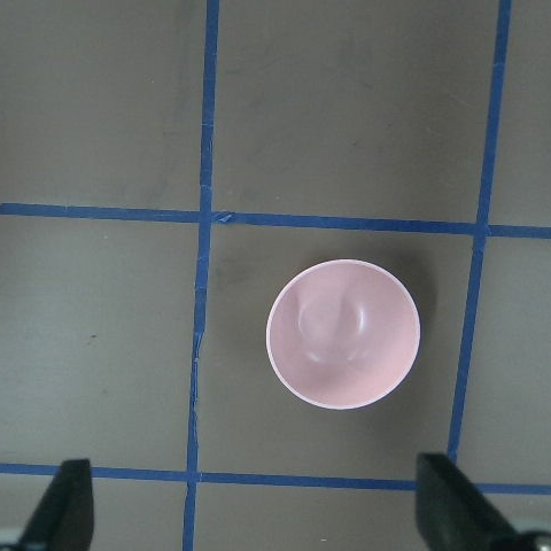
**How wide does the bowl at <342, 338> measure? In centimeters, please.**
about 11.6 centimeters

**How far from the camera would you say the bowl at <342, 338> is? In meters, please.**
about 0.459 meters

